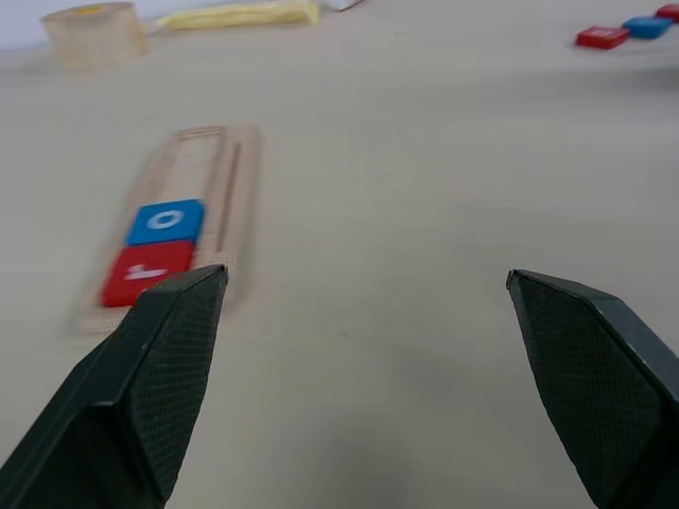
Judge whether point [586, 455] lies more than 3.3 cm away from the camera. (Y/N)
Y.
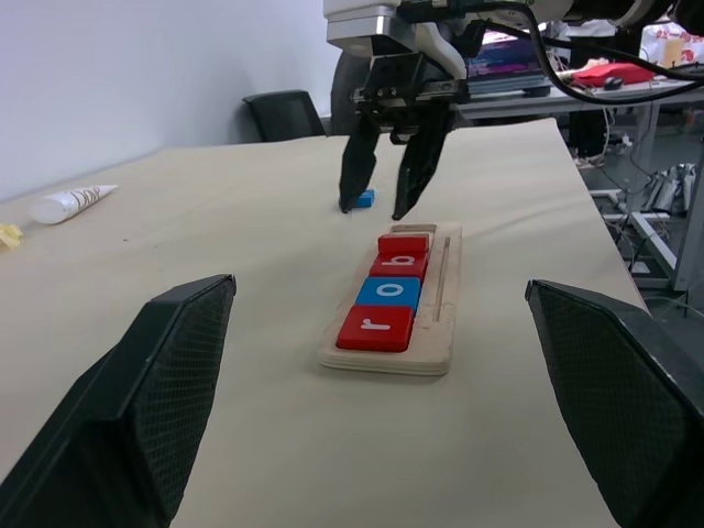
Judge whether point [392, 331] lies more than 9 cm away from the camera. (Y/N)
Y.
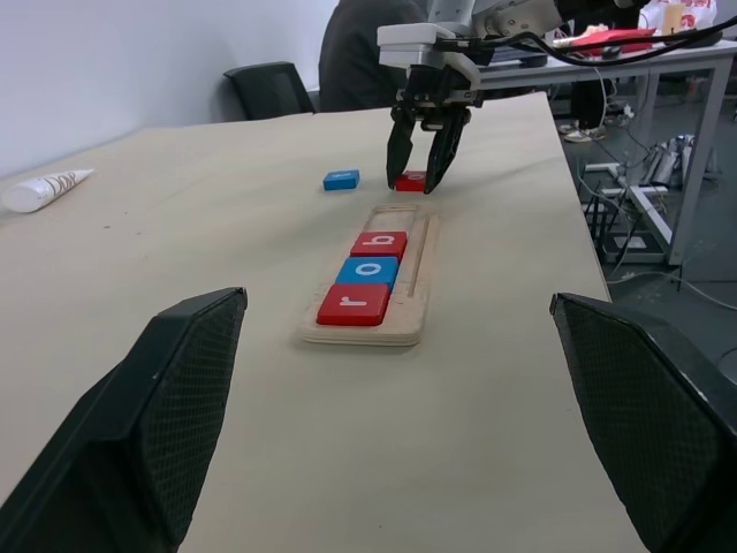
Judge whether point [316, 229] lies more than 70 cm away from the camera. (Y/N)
N.
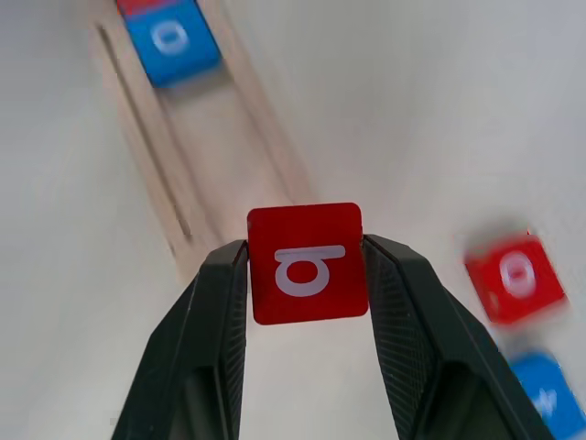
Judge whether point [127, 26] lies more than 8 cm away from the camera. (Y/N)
Y.
